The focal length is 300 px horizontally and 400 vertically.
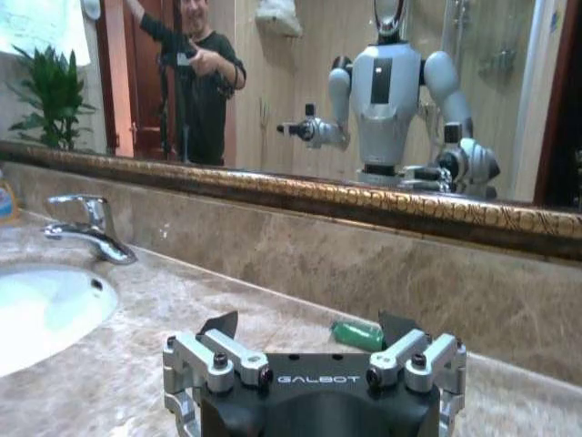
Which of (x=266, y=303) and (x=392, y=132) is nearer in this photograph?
(x=266, y=303)

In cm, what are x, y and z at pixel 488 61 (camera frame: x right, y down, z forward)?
(148.3, -93.3, 222.7)

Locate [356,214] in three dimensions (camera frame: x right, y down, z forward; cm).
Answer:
(10.5, -1.3, 50.1)

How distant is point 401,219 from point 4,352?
62.3cm

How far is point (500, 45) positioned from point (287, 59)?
1793mm

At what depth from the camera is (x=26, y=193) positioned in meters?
1.041

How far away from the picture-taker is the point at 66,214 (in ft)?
2.909

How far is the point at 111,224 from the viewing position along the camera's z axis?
0.724 metres

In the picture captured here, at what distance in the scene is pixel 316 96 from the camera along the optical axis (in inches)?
120.37

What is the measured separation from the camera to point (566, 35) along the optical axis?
1207 mm

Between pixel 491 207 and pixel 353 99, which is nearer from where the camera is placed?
pixel 491 207

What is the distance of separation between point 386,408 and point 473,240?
39.8 centimetres

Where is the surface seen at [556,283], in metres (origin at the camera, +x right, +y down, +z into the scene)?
(0.350, 0.058, 0.390)

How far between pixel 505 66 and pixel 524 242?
2.357 meters

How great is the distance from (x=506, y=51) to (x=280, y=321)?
2.535 metres

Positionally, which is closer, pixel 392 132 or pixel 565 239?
pixel 565 239

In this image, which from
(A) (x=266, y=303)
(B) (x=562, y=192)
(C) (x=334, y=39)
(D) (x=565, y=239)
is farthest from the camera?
(C) (x=334, y=39)

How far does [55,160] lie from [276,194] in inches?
31.89

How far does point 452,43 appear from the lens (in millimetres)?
2324

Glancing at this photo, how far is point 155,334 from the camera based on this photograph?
47.7cm

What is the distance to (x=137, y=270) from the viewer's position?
0.678 metres

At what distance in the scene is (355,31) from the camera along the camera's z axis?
2.837m

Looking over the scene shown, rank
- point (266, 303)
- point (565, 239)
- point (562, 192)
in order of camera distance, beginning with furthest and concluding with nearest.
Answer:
point (562, 192), point (266, 303), point (565, 239)
